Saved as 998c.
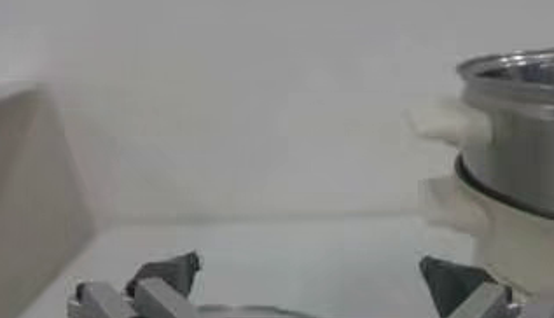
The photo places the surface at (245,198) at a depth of 765 mm.
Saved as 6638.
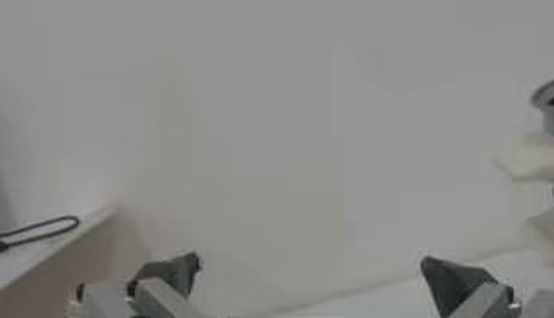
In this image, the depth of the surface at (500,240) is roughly 712 mm.
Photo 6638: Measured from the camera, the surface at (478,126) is 699 mm away.
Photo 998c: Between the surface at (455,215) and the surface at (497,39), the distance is 382 mm.
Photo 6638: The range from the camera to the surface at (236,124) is 748 mm.
